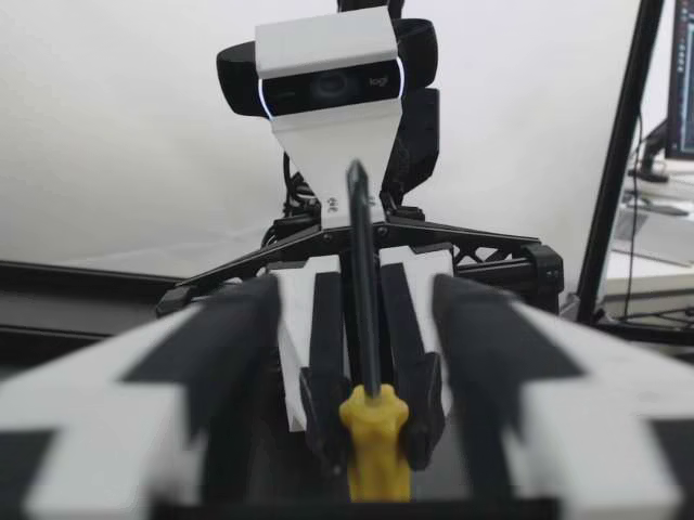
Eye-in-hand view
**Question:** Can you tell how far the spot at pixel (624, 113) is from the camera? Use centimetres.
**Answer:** ~76.6 cm

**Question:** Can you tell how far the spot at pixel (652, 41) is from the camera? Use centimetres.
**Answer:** ~73.8 cm

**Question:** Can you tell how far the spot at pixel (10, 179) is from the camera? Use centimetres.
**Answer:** ~77.7 cm

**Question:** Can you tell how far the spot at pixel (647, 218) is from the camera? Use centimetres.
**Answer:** ~138.2 cm

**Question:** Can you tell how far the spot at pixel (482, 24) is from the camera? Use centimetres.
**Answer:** ~77.7 cm

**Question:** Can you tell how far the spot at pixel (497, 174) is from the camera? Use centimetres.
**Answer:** ~82.9 cm

